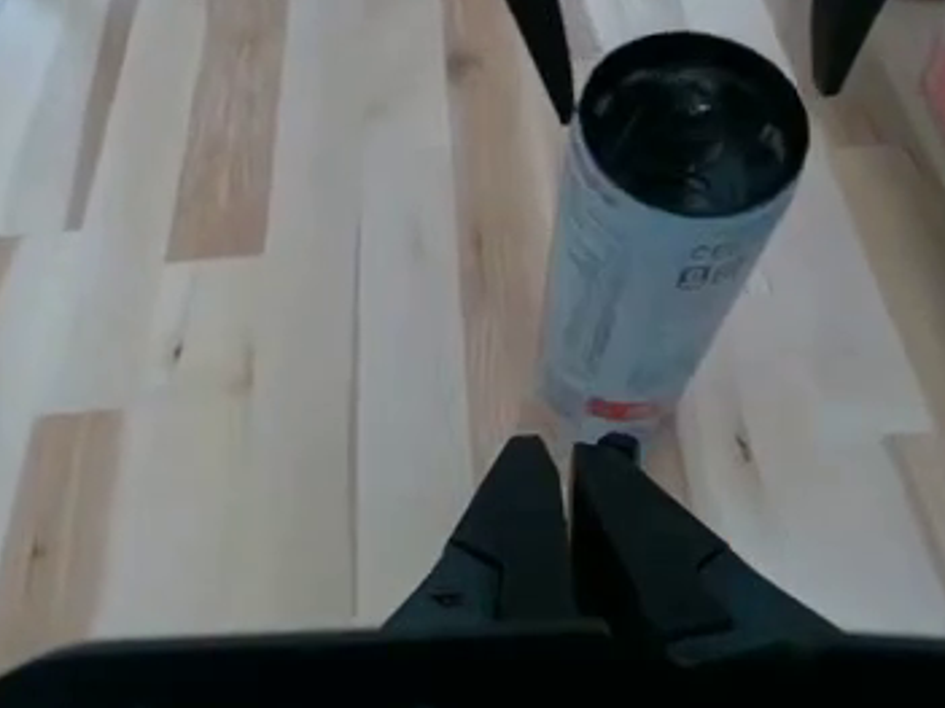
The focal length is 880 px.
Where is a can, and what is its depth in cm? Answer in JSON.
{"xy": [685, 152], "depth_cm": 21.4}
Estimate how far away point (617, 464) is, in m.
0.095
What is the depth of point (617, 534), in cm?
7.8
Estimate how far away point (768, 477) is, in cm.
32.1
